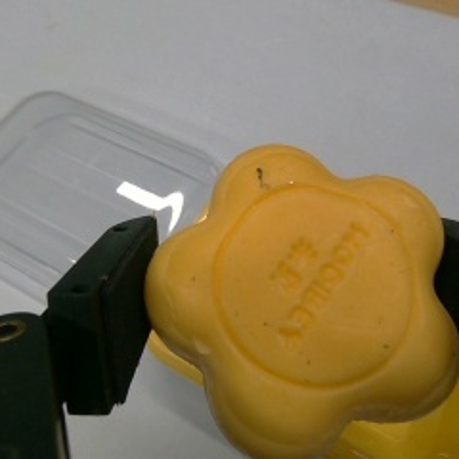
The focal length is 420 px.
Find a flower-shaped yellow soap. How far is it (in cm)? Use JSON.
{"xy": [293, 305], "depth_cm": 7.1}
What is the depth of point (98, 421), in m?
0.172
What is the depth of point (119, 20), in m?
0.293
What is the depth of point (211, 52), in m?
0.274
